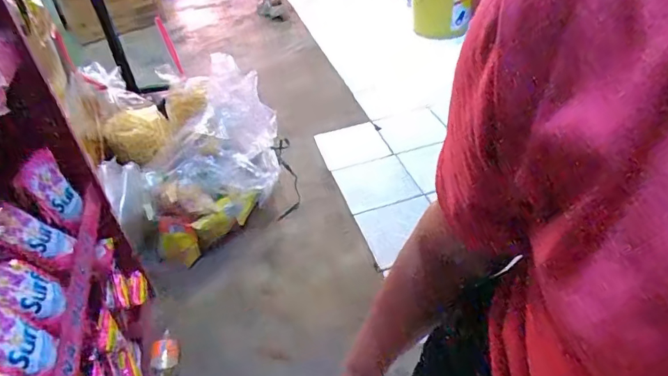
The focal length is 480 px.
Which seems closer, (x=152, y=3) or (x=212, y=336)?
(x=212, y=336)

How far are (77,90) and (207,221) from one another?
456mm

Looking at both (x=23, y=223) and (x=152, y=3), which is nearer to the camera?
(x=23, y=223)

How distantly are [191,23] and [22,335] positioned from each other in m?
2.14

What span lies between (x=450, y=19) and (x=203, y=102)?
1.16 meters

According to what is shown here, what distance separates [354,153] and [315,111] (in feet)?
0.99

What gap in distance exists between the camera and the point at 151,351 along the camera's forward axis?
911 millimetres

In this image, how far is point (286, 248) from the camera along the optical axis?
1115 mm

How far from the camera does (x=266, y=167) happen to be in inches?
46.45

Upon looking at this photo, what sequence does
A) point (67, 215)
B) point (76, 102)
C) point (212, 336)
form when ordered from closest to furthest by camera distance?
point (67, 215) → point (212, 336) → point (76, 102)

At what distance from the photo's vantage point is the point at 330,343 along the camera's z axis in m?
0.93

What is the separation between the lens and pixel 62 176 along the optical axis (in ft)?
2.55

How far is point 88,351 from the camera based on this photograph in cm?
79.5

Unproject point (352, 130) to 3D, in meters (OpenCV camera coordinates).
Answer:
(0.059, -0.180, 1.503)

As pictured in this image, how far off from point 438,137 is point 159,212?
2.642 feet

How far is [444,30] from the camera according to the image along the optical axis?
6.478ft

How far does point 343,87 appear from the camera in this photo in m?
1.76

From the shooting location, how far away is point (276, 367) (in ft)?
2.97

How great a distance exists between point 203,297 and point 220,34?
1545mm

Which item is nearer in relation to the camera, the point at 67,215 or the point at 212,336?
the point at 67,215

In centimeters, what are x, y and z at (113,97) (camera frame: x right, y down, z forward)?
(-55.9, -22.9, 120.5)

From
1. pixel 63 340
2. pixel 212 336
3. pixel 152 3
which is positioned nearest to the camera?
pixel 63 340

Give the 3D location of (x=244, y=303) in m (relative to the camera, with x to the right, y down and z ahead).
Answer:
(-0.189, 0.243, 1.003)
